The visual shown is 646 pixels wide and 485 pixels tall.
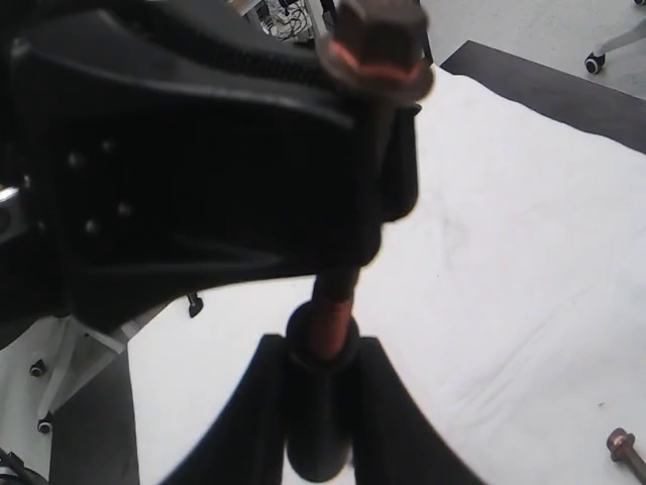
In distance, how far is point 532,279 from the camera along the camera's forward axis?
0.350 metres

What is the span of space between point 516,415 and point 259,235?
287 mm

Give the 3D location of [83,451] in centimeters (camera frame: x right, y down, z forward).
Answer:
(-24.2, 22.7, 49.7)

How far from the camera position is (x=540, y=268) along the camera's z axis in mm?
351

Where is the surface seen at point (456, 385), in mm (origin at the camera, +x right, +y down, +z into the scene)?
(87, 110, 339)

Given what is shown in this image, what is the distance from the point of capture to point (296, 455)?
0.110 metres

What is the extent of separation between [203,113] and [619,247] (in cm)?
33.3

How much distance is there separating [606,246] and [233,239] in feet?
1.063

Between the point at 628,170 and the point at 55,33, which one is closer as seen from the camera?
the point at 55,33

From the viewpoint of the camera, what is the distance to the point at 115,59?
6.7cm

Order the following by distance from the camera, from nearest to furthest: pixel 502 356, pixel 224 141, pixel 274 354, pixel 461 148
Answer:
pixel 224 141, pixel 274 354, pixel 502 356, pixel 461 148

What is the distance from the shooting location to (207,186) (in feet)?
0.237

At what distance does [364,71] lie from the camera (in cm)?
6.3

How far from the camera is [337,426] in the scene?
10.2 centimetres

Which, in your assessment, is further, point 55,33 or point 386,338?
point 386,338

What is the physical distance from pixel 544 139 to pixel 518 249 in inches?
4.46

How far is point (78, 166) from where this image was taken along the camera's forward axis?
2.92 inches

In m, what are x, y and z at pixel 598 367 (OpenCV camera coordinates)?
(0.158, 0.085, 0.293)

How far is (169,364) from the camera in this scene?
0.520 m

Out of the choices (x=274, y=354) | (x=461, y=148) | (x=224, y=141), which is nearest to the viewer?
(x=224, y=141)

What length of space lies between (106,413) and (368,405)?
0.517 m

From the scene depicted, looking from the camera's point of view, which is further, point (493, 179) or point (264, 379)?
point (493, 179)

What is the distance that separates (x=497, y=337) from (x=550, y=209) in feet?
0.356
